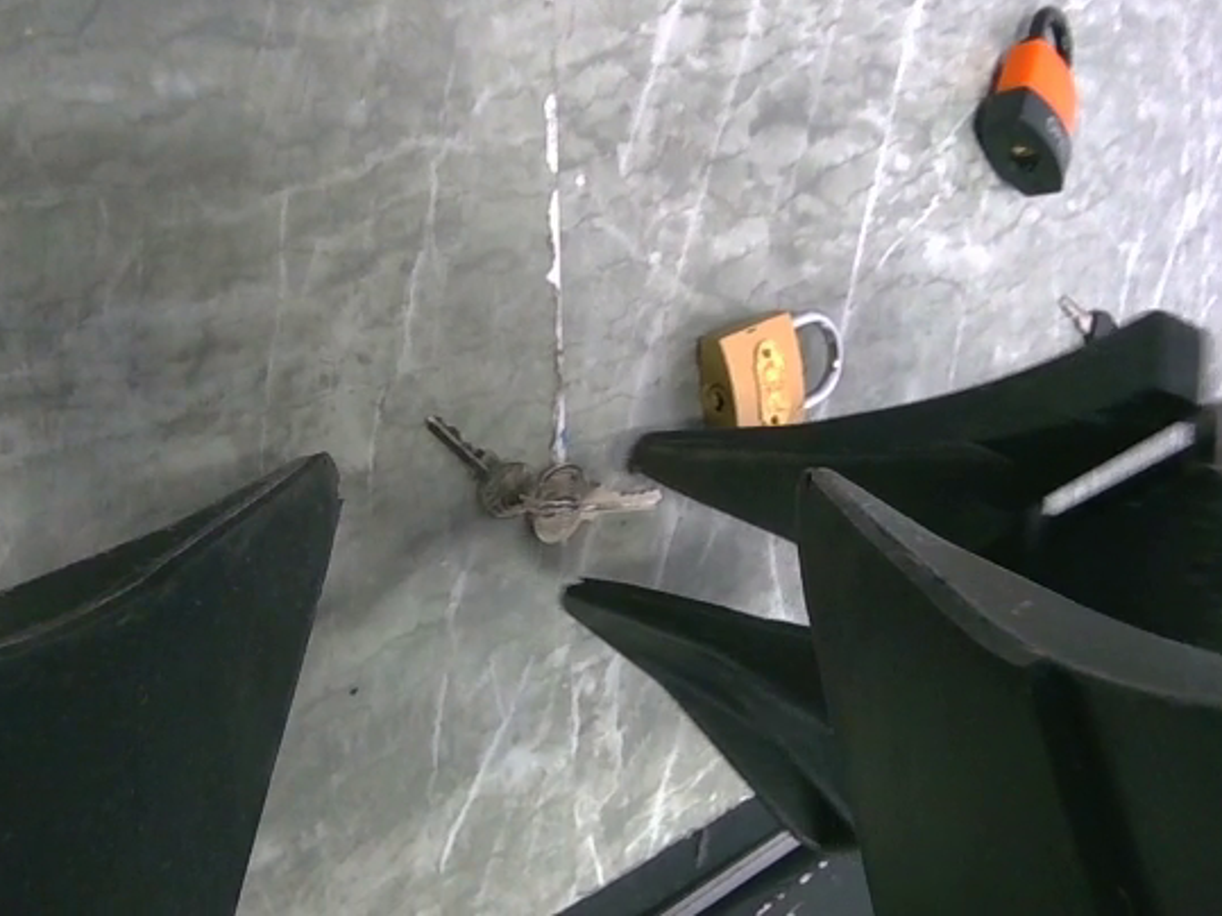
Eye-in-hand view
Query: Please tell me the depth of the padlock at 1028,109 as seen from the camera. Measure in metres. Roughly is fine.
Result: About 0.32m.
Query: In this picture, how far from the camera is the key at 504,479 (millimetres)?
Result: About 211mm.
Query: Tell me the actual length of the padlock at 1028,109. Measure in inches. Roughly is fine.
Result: About 2in.
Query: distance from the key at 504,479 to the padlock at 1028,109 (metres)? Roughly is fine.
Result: About 0.24m.
